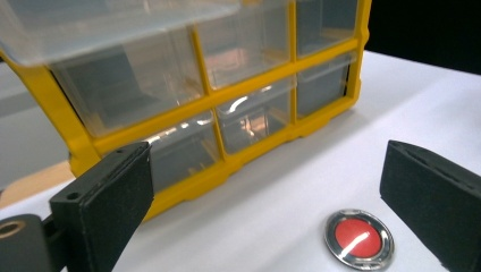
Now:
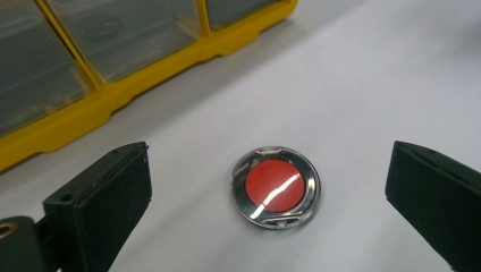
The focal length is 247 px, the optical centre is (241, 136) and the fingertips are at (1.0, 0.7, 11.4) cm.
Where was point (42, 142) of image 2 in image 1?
[186, 194]
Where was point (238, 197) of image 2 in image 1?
[331, 242]
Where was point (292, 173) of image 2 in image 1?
[370, 231]
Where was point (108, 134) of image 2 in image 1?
[226, 191]
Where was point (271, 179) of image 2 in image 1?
[355, 232]
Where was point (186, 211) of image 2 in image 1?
[292, 250]
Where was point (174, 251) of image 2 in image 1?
out of view
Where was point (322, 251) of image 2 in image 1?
out of view
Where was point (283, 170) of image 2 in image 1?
[363, 227]
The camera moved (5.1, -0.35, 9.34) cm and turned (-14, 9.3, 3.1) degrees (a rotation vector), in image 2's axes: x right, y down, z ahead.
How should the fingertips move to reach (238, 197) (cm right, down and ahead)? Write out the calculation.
In image 1: (331, 242)
Lens distortion: small
Corrected for the turn = (331, 242) rotated by (14, -9.3, -3.1) degrees = (287, 170)
Shift in x = 287 - 238 = 49 px
Pixels from centre = 287 - 241 = 46 px
Depth = (focal length * move right - pixels from centre * move ahead) / shift = (247 * 5.1 - 46 * 9.34) / 49 = (1259.7 - 429.64) / 49 = 830.06 / 49 = 16.9 cm
Right of the camera = (x - centre x) * depth / focal length = (238 - 241) * 16.9 / 247 = -0.2 cm
Down from the camera = (y - centre y) * depth / focal length = (197 - 136) * 16.9 / 247 = 4.2 cm
Offset = (right, down, depth) - fingertips = (-0.2, 4.2, 16.9) - (1.0, 0.7, 11.4) = (-1.2, 3.5, 5.5) cm
If I closed now, would that point be between the fingertips? no
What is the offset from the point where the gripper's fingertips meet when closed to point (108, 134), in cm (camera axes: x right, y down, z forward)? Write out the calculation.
In image 1: (226, 191)
Lens distortion: small
Corrected for the turn = (226, 191) rotated by (14, -9.3, -3.1) degrees = (187, 132)
Shift in x = 187 - 108 = 79 px
Pixels from centre = 187 - 241 = -54 px
Depth = (focal length * move right - pixels from centre * move ahead) / shift = (247 * 5.1 - (-54) * 9.34) / 79 = (1259.7 - (-504.36)) / 79 = 1764.06 / 79 = 22.3 cm
Right of the camera = (x - centre x) * depth / focal length = (108 - 241) * 22.3 / 247 = -12.0 cm
Down from the camera = (y - centre y) * depth / focal length = (134 - 136) * 22.3 / 247 = -0.2 cm
Offset = (right, down, depth) - fingertips = (-12.0, -0.2, 22.3) - (1.0, 0.7, 11.4) = (-13.0, -0.9, 10.9) cm
If I closed now, would that point be between the fingertips? no
